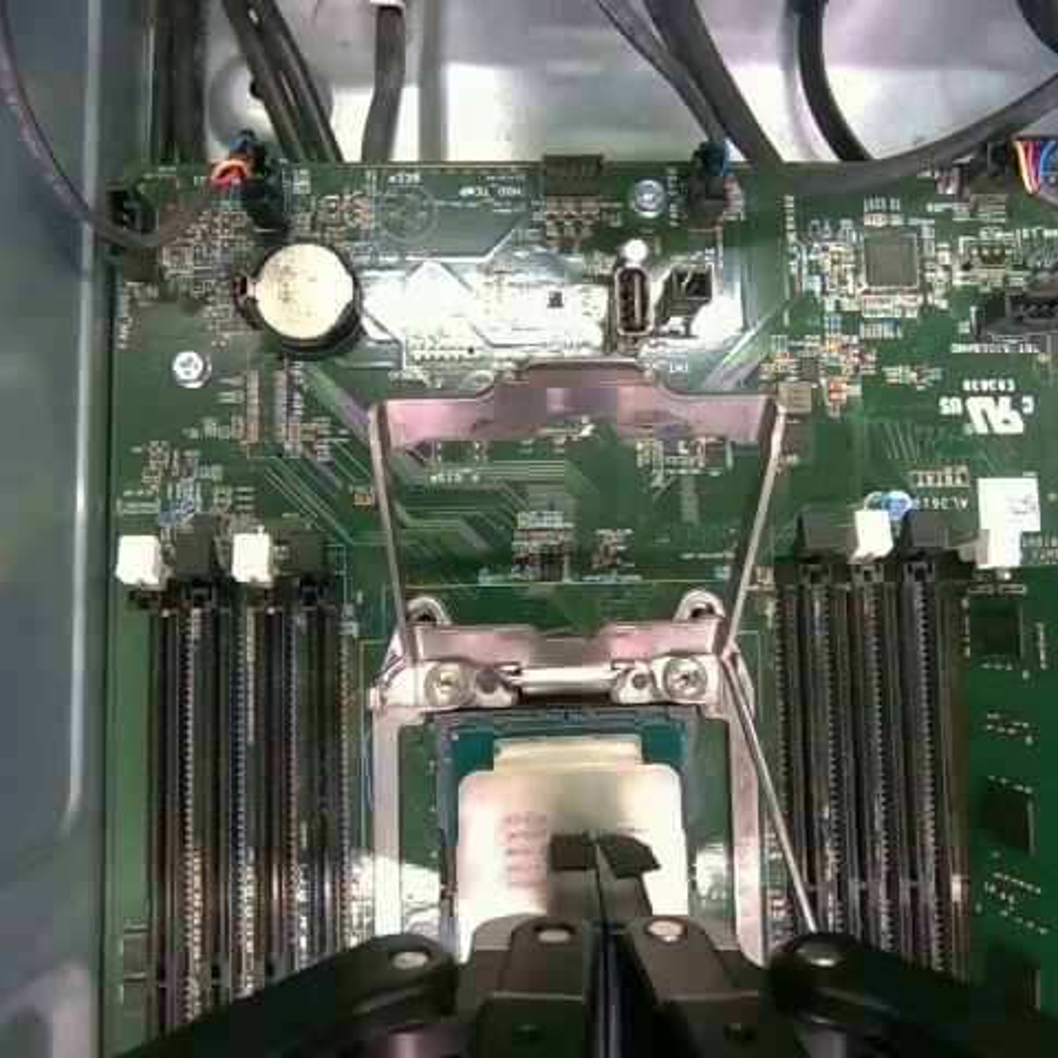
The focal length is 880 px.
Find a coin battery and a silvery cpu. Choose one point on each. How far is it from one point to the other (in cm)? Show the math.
Coin battery: pixel (298, 285), depth ≈ 17.4 cm
Silvery cpu: pixel (514, 805), depth ≈ 16.5 cm
Offset in the image plane ≈ 11.0 cm
Depth offset = 17.4 - 16.5 = 0.9 cm
Straight-line distance = sqrt(offset in the image plane^2 + depth offset^2) = sqrt(11.0^2 + 0.9^2) = 11.0 cm
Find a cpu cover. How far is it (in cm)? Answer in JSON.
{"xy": [569, 406], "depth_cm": 17.9}
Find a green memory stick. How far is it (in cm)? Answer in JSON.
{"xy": [1008, 750], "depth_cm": 15.9}
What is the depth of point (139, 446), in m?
0.176
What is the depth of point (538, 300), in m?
0.182
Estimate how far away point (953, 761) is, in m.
0.172
